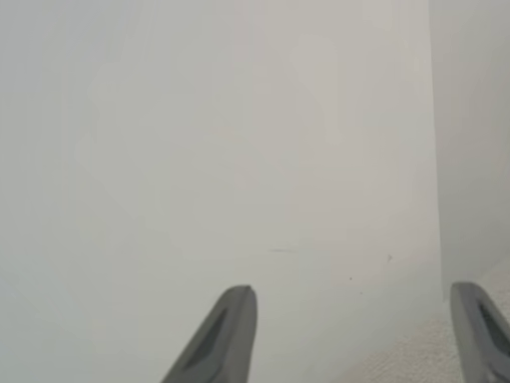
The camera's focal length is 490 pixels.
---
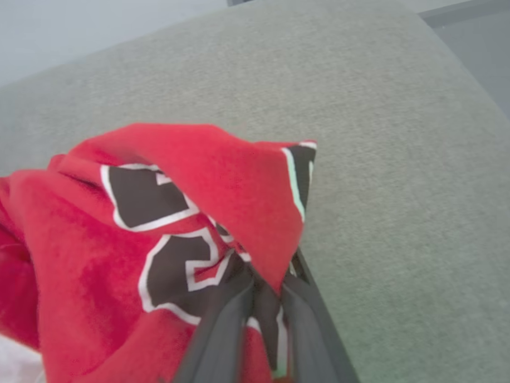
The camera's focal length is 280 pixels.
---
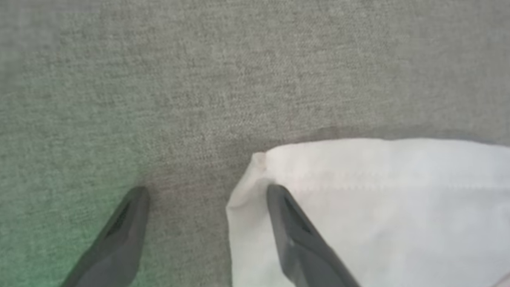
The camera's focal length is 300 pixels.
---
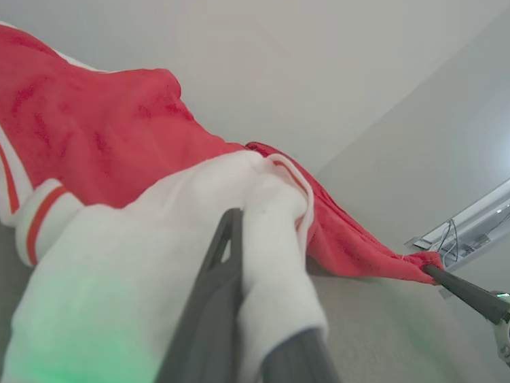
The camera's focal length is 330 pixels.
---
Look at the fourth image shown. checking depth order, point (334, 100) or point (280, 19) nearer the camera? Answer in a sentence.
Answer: Comparing point (334, 100) and point (280, 19), the smaller distance from the camera belongs to point (280, 19).
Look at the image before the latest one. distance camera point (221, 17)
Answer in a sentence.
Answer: From the lens, point (221, 17) is about 12.0 centimeters away.
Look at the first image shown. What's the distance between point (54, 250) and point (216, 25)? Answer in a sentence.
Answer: As the crow flies, point (54, 250) to point (216, 25) is 19.3 centimeters.
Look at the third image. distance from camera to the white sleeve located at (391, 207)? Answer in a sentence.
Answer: As far as I can tell, the white sleeve located at (391, 207) is 12.5 centimeters from the camera.
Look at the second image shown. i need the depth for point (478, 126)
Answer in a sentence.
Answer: Point (478, 126) appears at a camera distance of 18.8 centimeters.
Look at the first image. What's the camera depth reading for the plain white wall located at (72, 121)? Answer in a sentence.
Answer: The camera is separated from the plain white wall located at (72, 121) by 34.4 centimeters.
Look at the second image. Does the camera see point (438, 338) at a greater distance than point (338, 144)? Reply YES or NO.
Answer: NO
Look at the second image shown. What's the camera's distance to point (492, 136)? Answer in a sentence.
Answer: The distance from the camera to point (492, 136) is 18.4 centimeters.
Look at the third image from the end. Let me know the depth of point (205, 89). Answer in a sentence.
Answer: The distance between the camera and point (205, 89) comes out to 24.4 centimeters.
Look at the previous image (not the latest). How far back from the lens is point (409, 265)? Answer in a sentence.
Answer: The estimated depth of point (409, 265) from the camera is 12.7 centimeters.
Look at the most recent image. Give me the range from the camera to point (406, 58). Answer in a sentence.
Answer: Measured from the camera, point (406, 58) is 60.8 centimeters away.
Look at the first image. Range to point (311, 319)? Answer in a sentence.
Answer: From the lens, point (311, 319) is about 47.7 centimeters away.
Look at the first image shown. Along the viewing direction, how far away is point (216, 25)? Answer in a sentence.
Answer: Relative to the camera, point (216, 25) sits at a depth of 38.5 centimeters.
